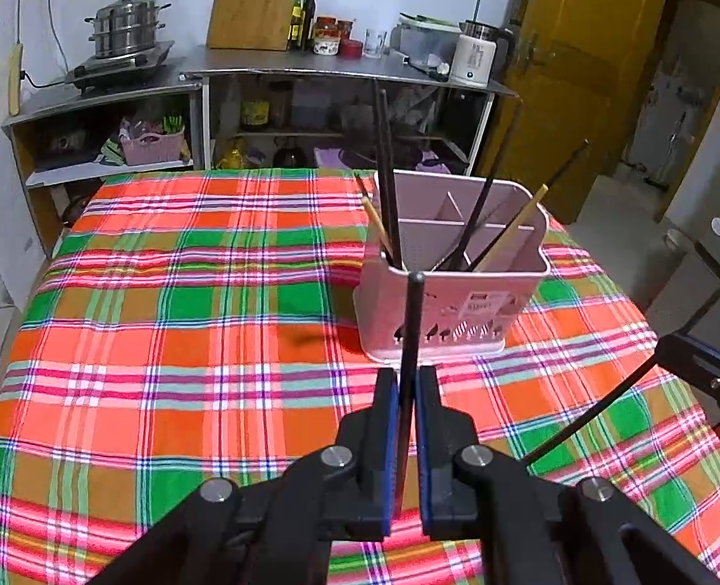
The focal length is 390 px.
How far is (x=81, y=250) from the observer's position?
0.386m

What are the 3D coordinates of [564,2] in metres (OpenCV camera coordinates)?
(0.774, -1.154, 1.061)

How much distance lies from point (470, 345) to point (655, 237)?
2.698 m

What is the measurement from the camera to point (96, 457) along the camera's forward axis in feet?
0.771

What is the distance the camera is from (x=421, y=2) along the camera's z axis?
1.306 m

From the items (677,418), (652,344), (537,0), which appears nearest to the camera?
(677,418)

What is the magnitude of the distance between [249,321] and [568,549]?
1.071 feet

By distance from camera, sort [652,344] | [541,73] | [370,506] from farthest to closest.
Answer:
[541,73]
[652,344]
[370,506]

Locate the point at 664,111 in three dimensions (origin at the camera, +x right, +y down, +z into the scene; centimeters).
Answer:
(284.0, -172.4, 254.6)

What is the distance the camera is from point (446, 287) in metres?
0.291

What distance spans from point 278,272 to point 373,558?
0.287 metres

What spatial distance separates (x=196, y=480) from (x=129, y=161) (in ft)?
3.885

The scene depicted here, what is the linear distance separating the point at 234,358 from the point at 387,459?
0.270 metres

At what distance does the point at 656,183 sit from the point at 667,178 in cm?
13.4

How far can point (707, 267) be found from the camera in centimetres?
80.3

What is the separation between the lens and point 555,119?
147.0 centimetres

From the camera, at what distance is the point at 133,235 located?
16.79 inches

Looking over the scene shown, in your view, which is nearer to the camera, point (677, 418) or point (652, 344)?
point (677, 418)

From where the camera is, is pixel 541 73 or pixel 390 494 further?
pixel 541 73

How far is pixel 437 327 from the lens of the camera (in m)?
0.332

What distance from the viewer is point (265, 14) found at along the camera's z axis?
1171 mm

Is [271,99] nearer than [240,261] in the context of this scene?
No

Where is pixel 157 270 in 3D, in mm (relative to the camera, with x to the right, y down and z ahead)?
(-221, -22, 383)
